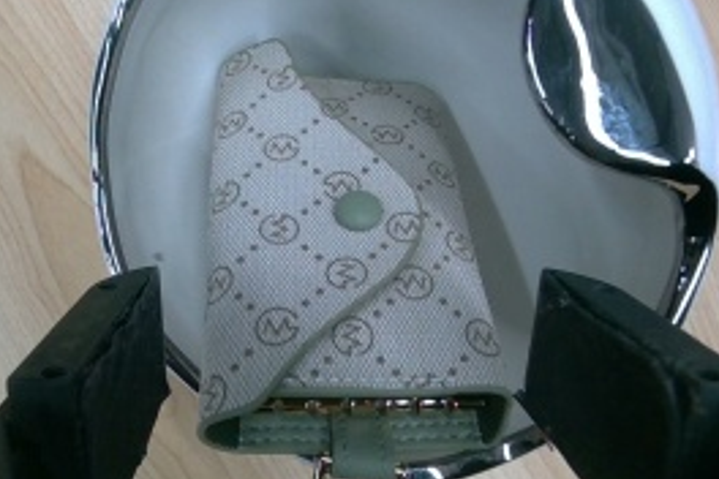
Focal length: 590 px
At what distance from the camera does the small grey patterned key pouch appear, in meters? Around 0.120m.
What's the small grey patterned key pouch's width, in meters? I'd say 0.059m.
